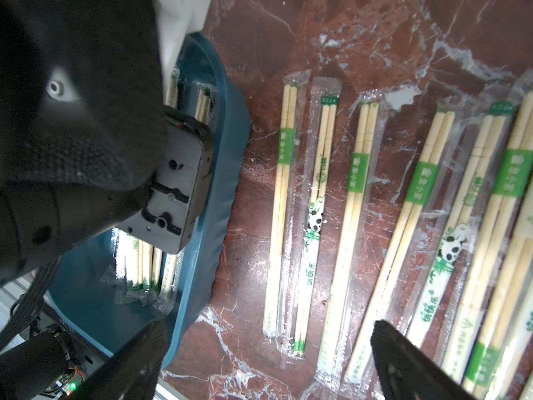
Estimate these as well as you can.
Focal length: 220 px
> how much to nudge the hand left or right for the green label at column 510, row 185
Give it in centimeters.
right by 14.9 cm
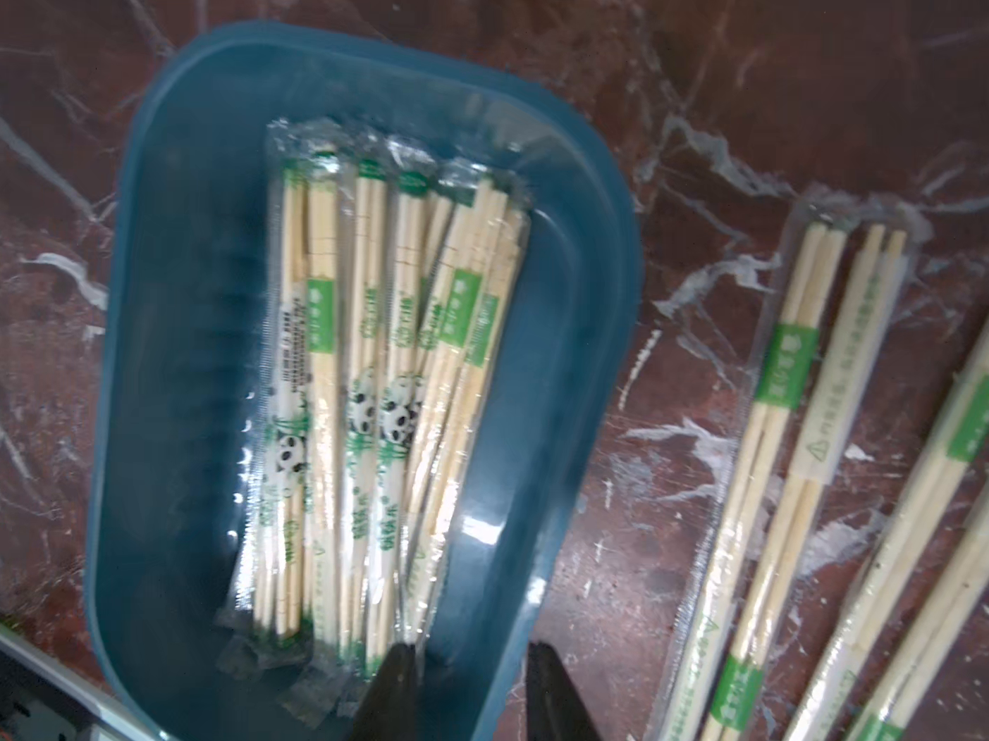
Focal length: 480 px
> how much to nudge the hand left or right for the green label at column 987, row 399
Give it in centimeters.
right by 16.2 cm
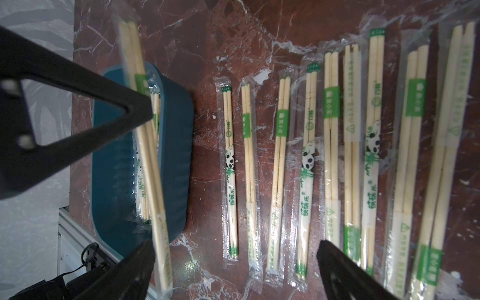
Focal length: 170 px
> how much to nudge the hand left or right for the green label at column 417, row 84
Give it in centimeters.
right by 13.8 cm
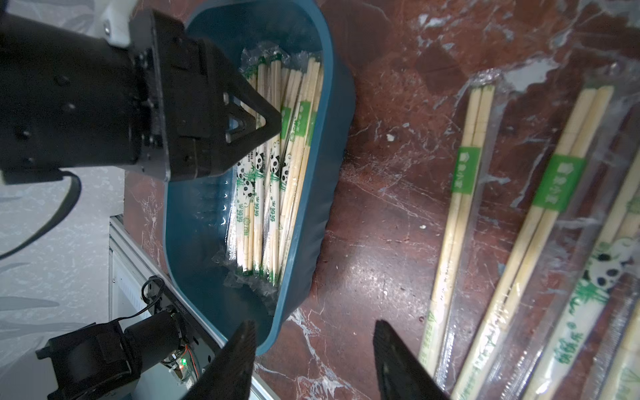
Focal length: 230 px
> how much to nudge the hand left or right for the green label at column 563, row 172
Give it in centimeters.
right by 12.9 cm
